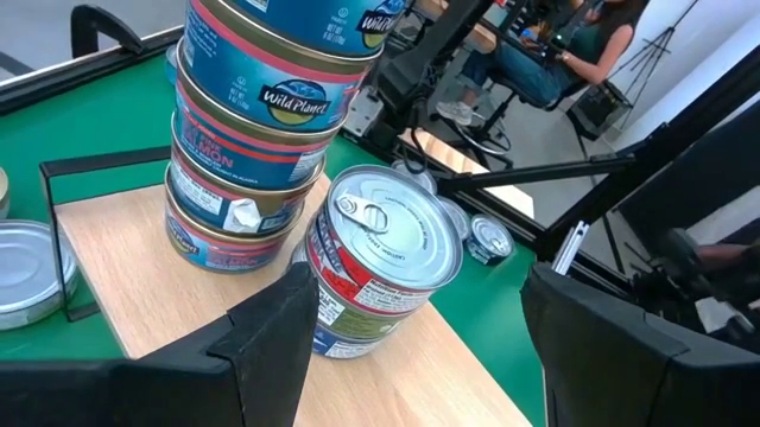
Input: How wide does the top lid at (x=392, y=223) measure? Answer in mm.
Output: 82
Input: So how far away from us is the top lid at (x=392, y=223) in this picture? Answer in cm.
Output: 21.0
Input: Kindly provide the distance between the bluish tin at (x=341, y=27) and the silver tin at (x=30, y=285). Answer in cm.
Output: 32.5
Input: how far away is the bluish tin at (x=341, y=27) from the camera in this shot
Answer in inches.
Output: 5.6
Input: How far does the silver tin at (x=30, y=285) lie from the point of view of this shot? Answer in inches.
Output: 11.6
